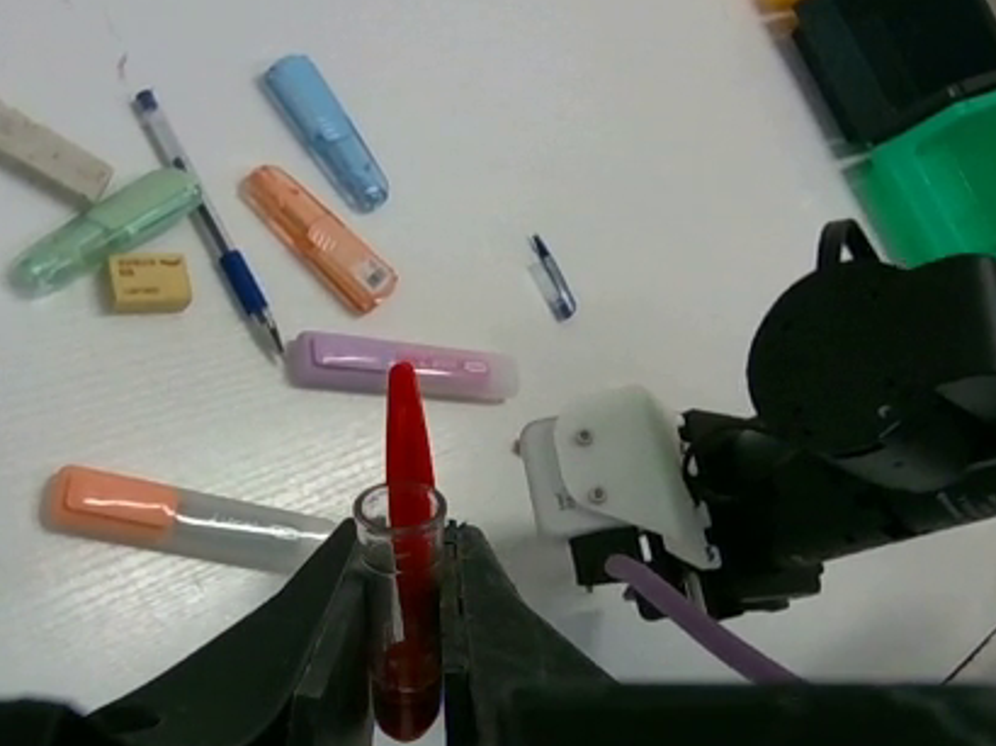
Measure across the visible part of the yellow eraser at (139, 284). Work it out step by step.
Physical size ≈ 3.0 cm
Endpoints: (112, 284), (188, 284)
Size in pixels = 188 - 112 = 76 px
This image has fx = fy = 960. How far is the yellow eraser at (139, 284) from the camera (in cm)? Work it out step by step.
Depth = focal length × physical size / size in pixels = 960 × 3.0 / 76 = 37.9 cm
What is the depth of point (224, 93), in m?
0.456
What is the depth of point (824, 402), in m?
0.263
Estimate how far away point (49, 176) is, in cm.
38.9
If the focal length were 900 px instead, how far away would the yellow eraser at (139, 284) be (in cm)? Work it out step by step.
Depth = focal length × physical size / size in pixels = 900 × 3.0 / 76 = 35.5 cm
